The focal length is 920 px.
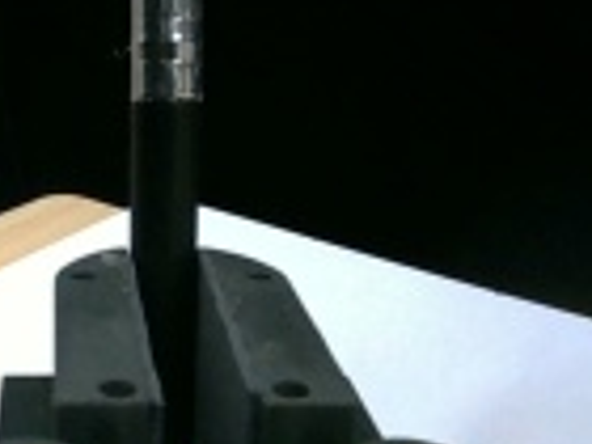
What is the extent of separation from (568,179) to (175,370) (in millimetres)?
1106

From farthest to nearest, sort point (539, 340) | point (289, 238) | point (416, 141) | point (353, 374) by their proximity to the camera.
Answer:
point (416, 141) > point (289, 238) > point (539, 340) > point (353, 374)

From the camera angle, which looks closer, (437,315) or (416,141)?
(437,315)

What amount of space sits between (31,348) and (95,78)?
977 millimetres

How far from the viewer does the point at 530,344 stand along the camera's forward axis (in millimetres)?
545

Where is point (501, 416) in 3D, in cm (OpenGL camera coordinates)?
(9.6, -9.5, -47.2)

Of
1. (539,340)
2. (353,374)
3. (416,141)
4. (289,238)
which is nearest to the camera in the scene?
(353,374)

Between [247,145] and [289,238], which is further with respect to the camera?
[247,145]

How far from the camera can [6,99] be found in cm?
145.7

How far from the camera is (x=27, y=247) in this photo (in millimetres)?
622

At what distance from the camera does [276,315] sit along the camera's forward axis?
0.094m

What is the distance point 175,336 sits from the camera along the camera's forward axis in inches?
4.22

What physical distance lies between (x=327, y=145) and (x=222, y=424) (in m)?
1.198

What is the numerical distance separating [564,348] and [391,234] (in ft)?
2.400

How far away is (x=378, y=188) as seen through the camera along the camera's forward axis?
126.6 centimetres

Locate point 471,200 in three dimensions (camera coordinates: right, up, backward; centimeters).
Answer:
(20.9, 2.5, -122.0)

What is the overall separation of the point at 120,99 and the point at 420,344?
94.7 cm

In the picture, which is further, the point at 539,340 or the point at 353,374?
the point at 539,340

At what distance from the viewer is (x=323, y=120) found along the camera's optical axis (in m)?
1.271

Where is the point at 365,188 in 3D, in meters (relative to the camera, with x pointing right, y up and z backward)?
(0.086, 0.044, -1.273)

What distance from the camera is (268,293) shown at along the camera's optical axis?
0.323 feet

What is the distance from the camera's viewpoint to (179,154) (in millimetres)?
104

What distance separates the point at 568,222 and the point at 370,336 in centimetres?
70.5
